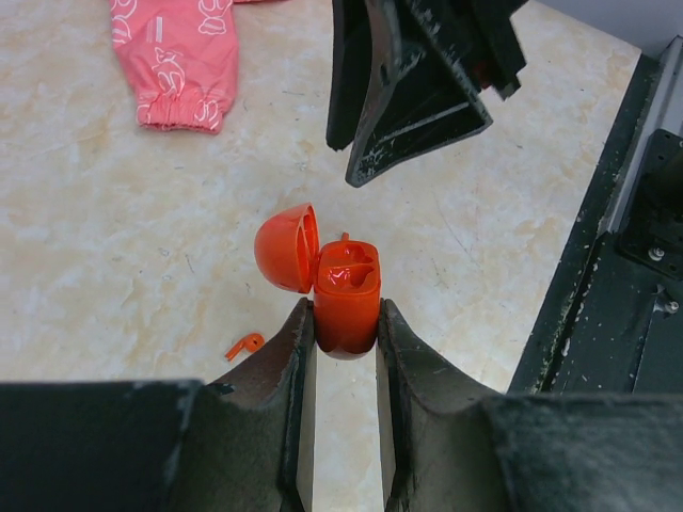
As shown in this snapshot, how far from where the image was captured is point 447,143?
21.3 centimetres

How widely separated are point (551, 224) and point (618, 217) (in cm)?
7.6

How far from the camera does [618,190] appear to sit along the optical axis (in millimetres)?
453

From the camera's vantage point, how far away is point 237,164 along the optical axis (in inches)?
16.16

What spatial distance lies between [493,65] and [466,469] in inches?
6.93

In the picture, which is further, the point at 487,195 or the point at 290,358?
the point at 487,195

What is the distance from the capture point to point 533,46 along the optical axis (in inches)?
21.60

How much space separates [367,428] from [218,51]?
400 mm

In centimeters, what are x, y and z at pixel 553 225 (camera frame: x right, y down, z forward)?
(21.0, -3.2, 42.2)

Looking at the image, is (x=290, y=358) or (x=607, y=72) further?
(x=607, y=72)

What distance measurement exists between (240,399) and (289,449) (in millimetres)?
17

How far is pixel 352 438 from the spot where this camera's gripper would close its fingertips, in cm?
20.2

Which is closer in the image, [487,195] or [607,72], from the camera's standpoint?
[487,195]

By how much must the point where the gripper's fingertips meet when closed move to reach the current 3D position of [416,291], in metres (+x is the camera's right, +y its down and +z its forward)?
(0.061, 0.012, 0.224)

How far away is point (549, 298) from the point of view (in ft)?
1.272

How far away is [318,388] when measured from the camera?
0.326 meters

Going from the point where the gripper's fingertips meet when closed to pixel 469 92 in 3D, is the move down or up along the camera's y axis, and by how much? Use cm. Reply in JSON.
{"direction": "up", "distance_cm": 9.1}

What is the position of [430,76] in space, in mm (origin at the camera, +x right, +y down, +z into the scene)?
(36, -78, 180)

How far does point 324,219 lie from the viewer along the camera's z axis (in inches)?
15.53

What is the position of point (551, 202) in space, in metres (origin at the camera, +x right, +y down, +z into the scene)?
(0.214, -0.057, 0.435)

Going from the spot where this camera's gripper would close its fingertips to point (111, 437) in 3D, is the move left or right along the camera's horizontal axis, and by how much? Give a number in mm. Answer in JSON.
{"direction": "left", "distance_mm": 19}

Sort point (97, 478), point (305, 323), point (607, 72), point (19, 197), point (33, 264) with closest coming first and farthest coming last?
point (97, 478) < point (305, 323) < point (33, 264) < point (19, 197) < point (607, 72)

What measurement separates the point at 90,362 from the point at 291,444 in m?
0.304

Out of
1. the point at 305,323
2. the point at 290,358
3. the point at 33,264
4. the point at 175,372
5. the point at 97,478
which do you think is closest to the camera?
the point at 97,478

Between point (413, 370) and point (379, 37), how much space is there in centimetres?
12.7

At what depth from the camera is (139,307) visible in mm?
337

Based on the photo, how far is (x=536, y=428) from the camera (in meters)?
0.033
